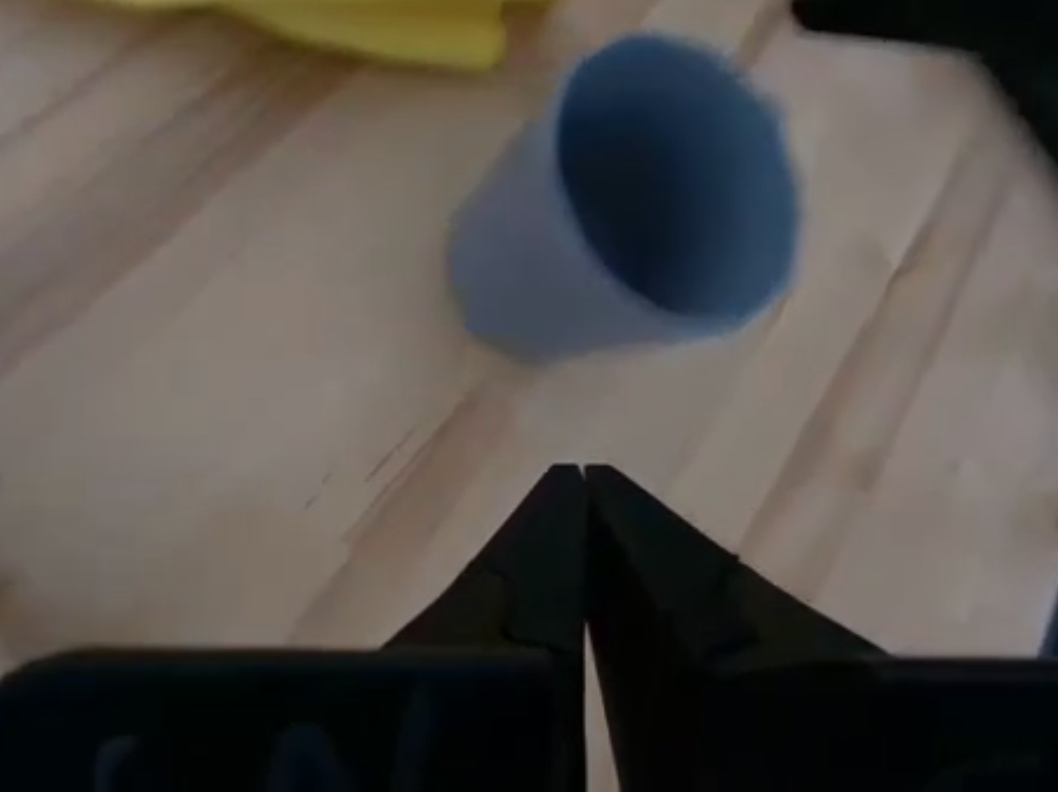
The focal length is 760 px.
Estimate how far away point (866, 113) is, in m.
0.409
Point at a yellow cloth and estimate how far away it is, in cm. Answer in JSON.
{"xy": [398, 3], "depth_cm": 26.3}
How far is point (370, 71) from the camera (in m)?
0.284
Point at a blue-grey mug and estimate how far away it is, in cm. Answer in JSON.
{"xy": [621, 247], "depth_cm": 29.8}
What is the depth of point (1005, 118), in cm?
46.6
